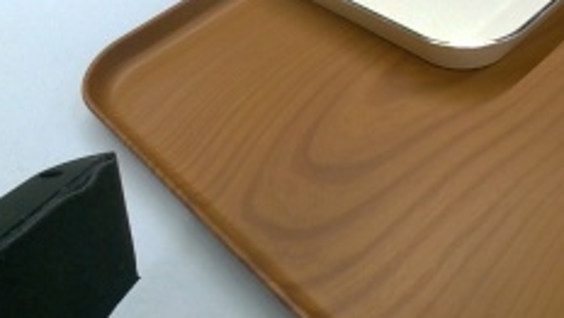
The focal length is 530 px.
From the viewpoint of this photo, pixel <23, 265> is 7.3 cm away.
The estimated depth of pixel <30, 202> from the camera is 8.1 cm.
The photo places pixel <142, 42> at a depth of 27.4 cm.
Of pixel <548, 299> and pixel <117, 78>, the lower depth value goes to pixel <548, 299>.
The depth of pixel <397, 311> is 16.5 cm.
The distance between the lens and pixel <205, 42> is 27.4 cm.
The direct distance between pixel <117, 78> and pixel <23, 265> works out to 20.7 cm.
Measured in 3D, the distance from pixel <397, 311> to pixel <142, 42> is 18.5 cm.
